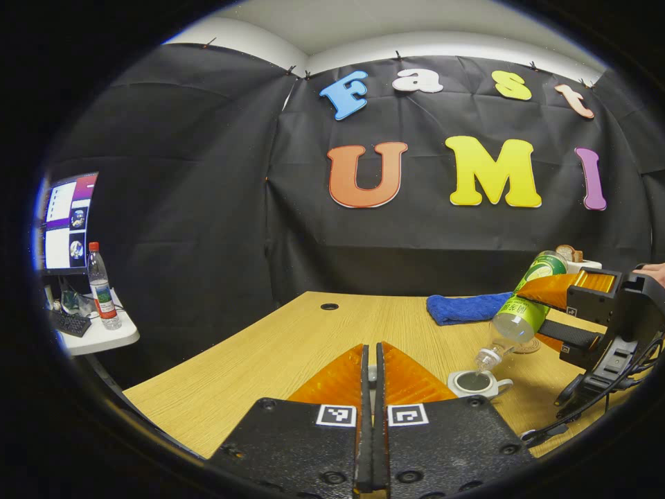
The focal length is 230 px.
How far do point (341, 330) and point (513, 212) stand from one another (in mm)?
681

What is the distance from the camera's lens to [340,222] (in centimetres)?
81.6

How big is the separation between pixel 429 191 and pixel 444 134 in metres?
0.282

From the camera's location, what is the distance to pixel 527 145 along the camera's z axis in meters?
0.484

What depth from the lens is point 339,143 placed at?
850 millimetres

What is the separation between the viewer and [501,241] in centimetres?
56.8

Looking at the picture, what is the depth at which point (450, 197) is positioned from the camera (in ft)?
2.128

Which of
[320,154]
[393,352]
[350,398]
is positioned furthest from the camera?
[320,154]

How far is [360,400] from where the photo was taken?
0.075 metres

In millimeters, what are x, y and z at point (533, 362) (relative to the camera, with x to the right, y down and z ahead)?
(333, 225, 210)

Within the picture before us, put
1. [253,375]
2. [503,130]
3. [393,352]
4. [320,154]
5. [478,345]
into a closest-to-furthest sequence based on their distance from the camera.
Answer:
[393,352] → [253,375] → [478,345] → [503,130] → [320,154]

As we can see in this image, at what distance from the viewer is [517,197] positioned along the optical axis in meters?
0.532

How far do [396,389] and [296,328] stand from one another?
44.5 cm

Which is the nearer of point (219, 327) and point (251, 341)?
point (251, 341)

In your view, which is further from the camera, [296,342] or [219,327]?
[219,327]

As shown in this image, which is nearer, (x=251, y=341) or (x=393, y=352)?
(x=393, y=352)

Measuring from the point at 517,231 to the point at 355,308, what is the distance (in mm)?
608

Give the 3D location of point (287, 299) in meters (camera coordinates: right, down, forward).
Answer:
(-0.201, 0.246, 0.938)

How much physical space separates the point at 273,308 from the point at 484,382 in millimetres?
880

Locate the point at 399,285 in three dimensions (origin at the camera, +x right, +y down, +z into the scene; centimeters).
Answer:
(23.0, 14.5, 73.5)

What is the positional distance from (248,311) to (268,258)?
266 millimetres

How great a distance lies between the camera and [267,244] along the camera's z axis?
0.912 m

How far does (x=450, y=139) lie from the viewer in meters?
0.636
